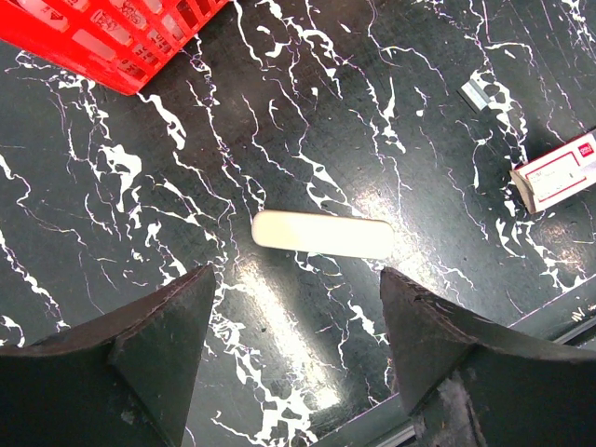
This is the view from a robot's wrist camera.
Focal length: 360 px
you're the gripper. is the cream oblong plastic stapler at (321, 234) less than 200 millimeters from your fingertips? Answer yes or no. Yes.
